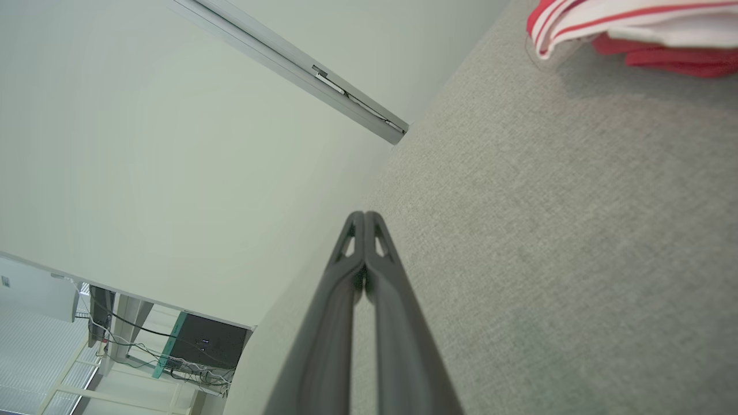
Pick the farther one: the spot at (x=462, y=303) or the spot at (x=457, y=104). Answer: The spot at (x=457, y=104).
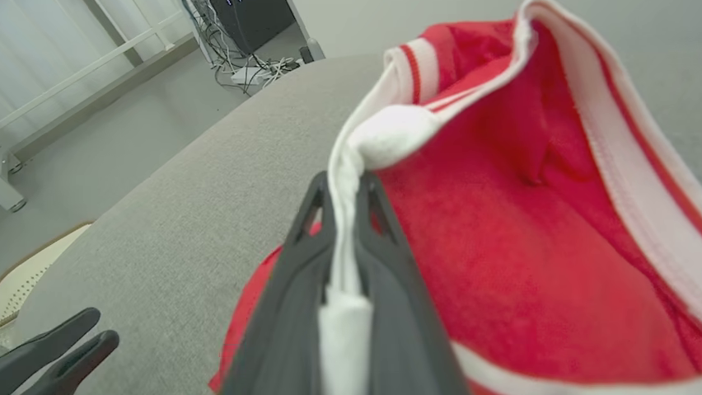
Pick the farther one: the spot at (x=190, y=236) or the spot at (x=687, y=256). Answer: The spot at (x=190, y=236).
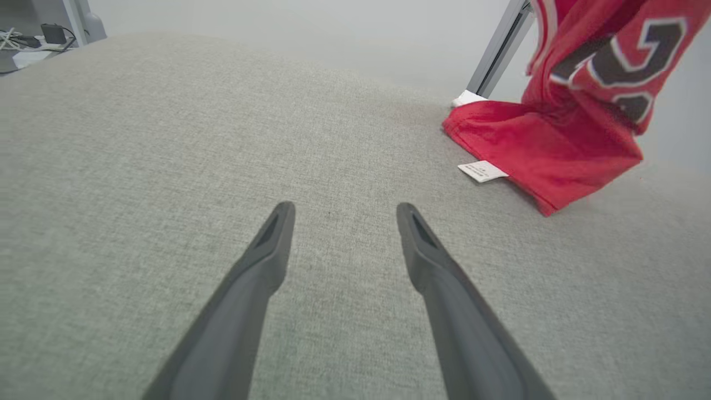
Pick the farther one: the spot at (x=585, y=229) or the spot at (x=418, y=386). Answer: The spot at (x=585, y=229).
